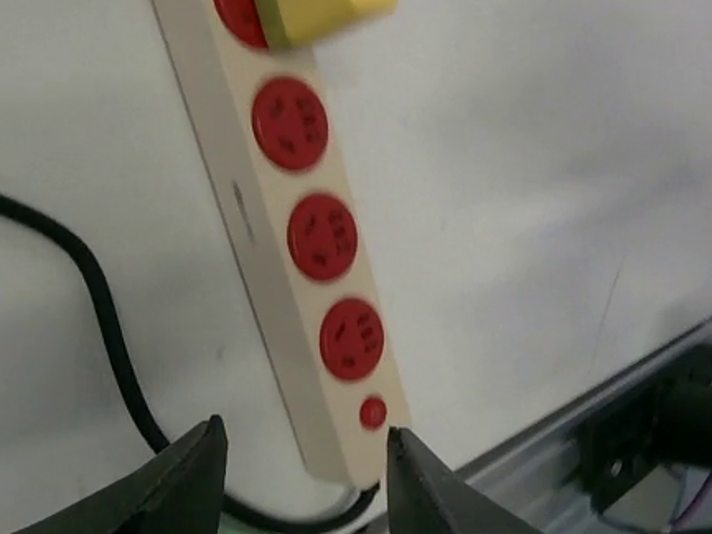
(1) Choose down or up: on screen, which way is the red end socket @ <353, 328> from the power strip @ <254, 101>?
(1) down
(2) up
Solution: 1
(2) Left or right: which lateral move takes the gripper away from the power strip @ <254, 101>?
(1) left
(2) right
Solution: 2
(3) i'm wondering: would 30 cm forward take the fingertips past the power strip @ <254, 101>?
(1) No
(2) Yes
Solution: 2
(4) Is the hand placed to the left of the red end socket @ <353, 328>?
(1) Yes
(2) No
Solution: 1
